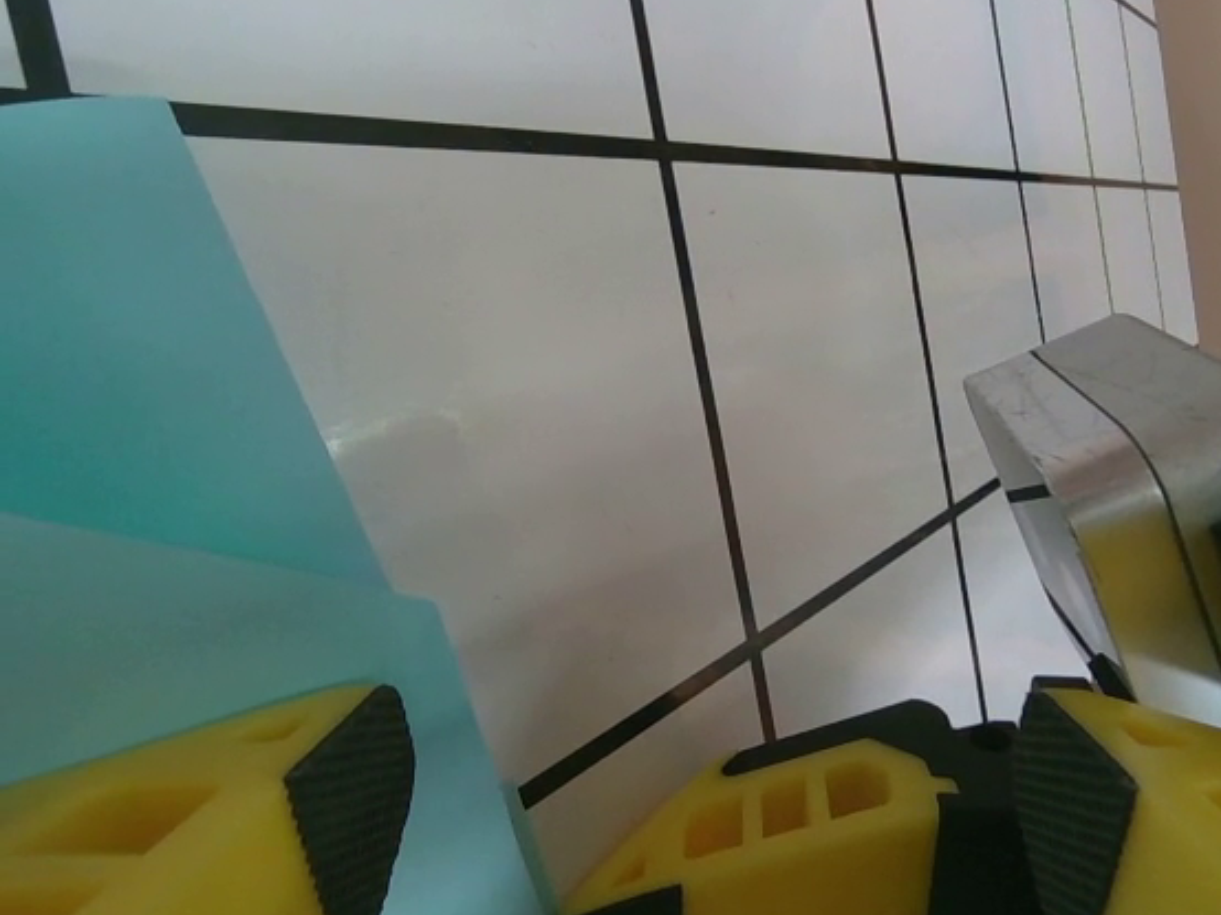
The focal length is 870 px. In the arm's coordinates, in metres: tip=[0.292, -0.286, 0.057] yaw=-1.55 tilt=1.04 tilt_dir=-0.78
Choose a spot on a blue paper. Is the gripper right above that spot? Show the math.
Blue paper: at (155, 415)
Spot straight below the gripper: (468, 692)
Offset right in the picture ≈ -0.043 m
Offset up in the picture ≈ 0.033 m
Picture right, in the arm's axes = (cos(yaw), sin(yaw)) = (cos(-1.55), sin(-1.55)) = (0.021, -1.000)
Picture up, in the arm's axes = (-sin(yaw), cos(yaw)) = (1.000, 0.021)
Move = offset right · picture right + offset up · picture up = -0.043 · (0.021, -1.000) + 0.033 · (1.000, 0.021) = (0.032, 0.044) m
Target = tip + move = (0.292, -0.286) + (0.032, 0.044) = (0.324, -0.242) m
Distance to move = √(0.032² + 0.044²) = 0.054 m
Lined up (within 0.02 m)? 0.054 ≥ 0.02, so no
